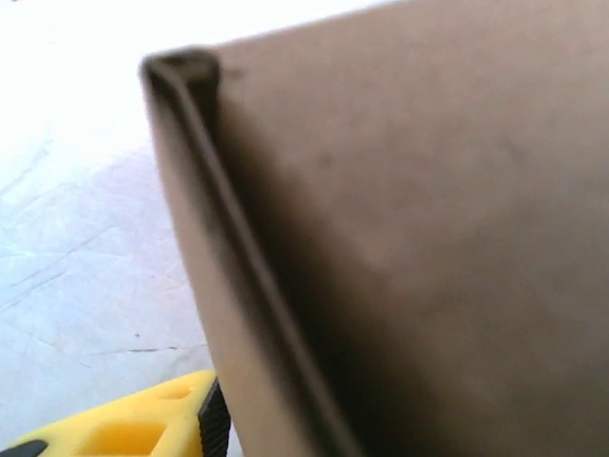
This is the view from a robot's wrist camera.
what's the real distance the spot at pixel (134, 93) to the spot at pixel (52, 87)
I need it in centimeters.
4.6cm
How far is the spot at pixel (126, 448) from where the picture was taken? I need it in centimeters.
6.9cm
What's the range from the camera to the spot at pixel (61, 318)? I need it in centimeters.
17.3cm
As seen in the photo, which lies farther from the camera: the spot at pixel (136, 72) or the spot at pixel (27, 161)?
the spot at pixel (136, 72)
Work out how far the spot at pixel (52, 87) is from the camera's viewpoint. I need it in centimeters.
24.1cm
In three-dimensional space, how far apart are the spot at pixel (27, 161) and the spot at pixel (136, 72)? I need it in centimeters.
8.0cm
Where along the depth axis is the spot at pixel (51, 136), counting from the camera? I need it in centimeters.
22.2cm
